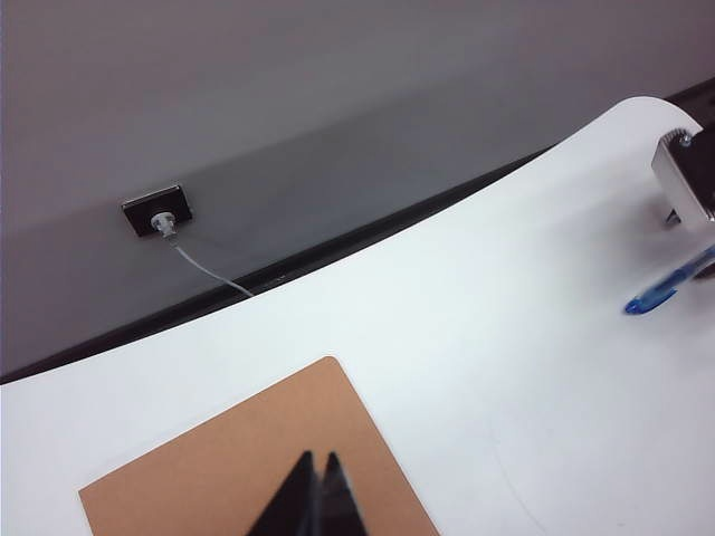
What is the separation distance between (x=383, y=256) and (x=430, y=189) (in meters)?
0.79

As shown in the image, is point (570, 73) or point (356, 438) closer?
point (356, 438)

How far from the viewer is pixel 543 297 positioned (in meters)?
0.41

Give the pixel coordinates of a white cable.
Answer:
(160,216)

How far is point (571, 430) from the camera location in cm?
36.1

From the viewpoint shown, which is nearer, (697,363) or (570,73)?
(697,363)

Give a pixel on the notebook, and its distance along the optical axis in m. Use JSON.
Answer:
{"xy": [225, 458], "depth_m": 0.335}

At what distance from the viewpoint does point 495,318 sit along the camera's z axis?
398mm

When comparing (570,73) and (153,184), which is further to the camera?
(570,73)

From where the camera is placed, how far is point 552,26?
0.90 metres

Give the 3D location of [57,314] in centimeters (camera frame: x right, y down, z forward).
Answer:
(-54.4, 7.9, 89.6)

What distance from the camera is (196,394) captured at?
354 mm

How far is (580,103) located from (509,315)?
3.178ft

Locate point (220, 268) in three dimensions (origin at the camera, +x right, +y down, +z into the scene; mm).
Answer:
(-295, -2, 1021)

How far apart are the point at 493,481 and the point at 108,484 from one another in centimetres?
24.9

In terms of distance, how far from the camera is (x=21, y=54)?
0.50m

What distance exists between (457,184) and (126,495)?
1032mm

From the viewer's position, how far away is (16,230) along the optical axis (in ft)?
2.27

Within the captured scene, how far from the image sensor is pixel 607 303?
1.348 ft
